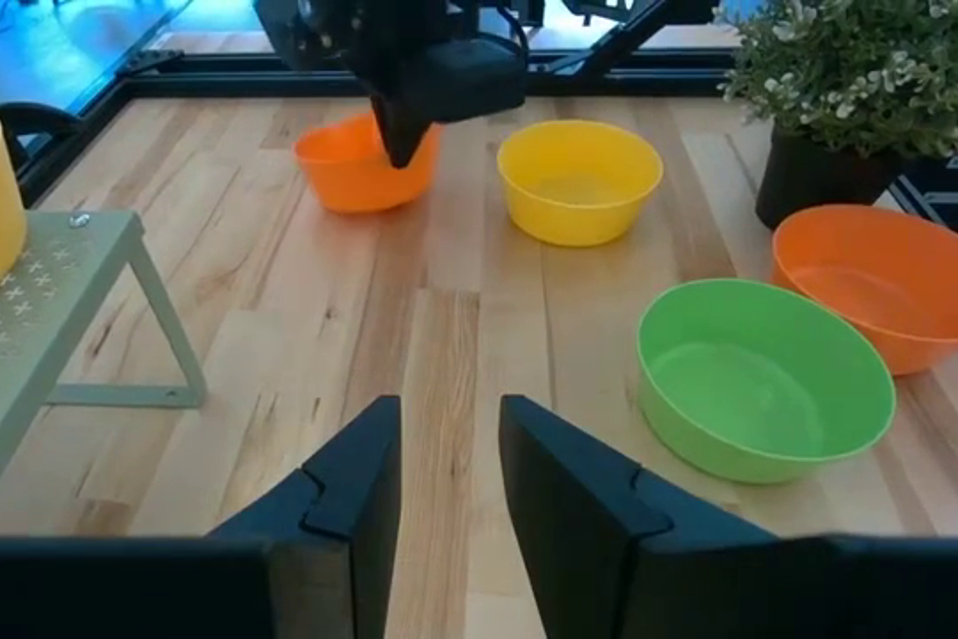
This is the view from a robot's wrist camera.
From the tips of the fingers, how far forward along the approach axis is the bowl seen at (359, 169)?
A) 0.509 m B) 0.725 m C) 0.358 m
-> C)
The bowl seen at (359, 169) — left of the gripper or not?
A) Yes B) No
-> A)
